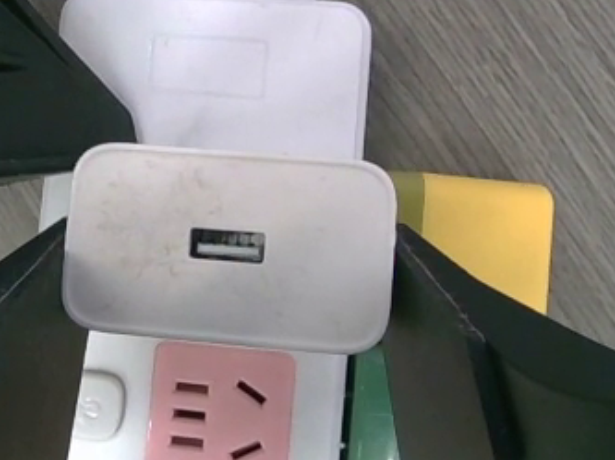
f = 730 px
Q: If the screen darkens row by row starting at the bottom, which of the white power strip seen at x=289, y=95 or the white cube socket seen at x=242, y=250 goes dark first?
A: the white cube socket
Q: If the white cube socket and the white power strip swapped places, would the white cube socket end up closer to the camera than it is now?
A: no
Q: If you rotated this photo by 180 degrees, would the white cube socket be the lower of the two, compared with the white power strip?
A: no
